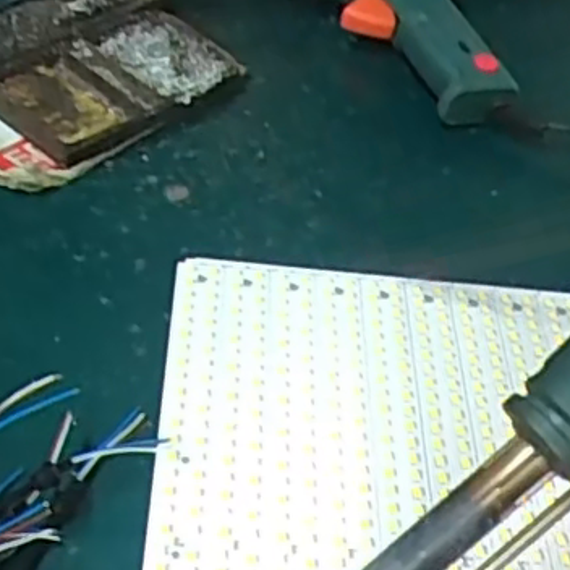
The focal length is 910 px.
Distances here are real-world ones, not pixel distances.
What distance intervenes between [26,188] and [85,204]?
26 mm

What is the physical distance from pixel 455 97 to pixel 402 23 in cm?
6.3

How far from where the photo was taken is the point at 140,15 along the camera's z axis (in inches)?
18.43

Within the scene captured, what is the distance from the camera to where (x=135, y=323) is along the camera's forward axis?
0.342m

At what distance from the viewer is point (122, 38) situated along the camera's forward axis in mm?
461

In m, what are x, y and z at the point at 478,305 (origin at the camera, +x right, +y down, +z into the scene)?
(0.077, 0.008, 0.362)

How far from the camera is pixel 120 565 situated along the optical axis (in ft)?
0.876

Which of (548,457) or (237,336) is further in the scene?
(237,336)

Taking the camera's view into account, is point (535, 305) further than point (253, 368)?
Yes

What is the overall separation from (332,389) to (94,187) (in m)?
0.144

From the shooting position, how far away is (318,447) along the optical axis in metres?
0.305

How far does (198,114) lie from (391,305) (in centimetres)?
14.3

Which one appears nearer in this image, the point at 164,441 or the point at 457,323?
the point at 164,441

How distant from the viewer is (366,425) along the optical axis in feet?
1.029

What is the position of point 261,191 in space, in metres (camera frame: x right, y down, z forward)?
(-0.011, -0.041, 0.408)

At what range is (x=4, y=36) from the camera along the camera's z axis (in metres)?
0.422

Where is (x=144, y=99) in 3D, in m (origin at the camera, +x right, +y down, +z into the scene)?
(-0.065, -0.085, 0.425)

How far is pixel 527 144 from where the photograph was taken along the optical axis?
1.472ft

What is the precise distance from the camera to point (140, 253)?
0.367 m

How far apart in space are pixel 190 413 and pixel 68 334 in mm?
61

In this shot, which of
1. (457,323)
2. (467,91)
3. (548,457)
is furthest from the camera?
(467,91)

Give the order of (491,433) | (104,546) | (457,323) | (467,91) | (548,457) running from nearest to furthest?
(548,457), (104,546), (491,433), (457,323), (467,91)
